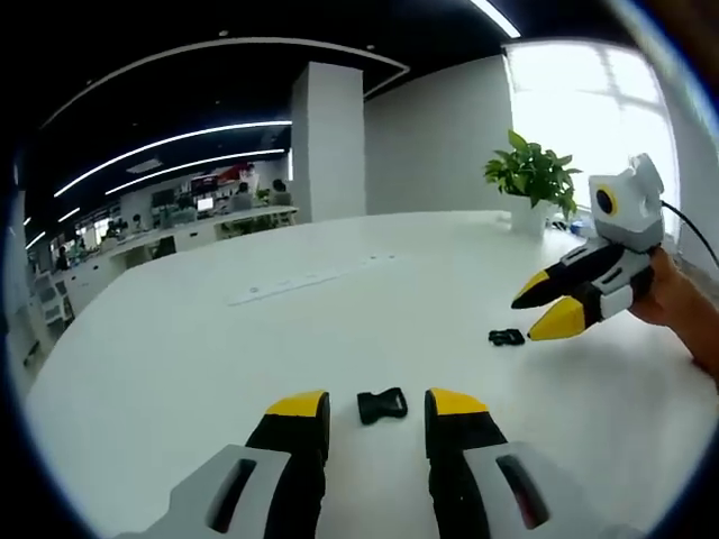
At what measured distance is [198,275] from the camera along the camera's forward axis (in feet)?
1.245

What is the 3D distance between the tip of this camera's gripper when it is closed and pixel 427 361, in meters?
0.068

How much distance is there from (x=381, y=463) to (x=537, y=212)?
2.691 feet

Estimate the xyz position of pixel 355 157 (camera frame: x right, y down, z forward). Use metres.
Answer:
(-0.164, -1.367, 2.352)

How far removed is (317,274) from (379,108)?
348.8 centimetres

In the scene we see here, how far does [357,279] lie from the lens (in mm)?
332

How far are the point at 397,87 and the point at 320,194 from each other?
1.914m

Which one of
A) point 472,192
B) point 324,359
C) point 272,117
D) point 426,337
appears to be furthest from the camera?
point 272,117

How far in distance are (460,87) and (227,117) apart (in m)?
3.601

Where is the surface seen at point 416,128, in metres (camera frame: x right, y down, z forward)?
(0.557, -1.883, 2.434)

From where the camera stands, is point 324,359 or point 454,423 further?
point 324,359

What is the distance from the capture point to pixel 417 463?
9.5 centimetres

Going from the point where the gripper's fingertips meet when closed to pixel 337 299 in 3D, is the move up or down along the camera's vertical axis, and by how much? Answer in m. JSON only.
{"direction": "up", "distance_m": 0.031}

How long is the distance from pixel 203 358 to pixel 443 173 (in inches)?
106.96

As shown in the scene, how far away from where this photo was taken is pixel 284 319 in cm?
23.5

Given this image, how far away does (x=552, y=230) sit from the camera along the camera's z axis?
790mm

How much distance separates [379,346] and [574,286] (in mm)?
205

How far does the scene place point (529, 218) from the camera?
644 mm

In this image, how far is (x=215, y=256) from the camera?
0.508m

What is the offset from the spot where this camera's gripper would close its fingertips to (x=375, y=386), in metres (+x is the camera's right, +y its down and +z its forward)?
(0.006, 0.020, 0.027)

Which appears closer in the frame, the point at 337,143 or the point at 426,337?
the point at 426,337

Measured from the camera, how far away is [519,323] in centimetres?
20.8

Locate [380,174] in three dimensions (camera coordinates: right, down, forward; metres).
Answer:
(0.140, -1.561, 3.193)

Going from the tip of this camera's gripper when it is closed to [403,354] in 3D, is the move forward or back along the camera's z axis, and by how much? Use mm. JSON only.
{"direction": "forward", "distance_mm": 58}

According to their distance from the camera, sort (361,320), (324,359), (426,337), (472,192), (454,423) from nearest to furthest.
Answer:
(454,423), (324,359), (426,337), (361,320), (472,192)

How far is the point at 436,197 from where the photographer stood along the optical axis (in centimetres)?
255.2

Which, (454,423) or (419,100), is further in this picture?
(419,100)
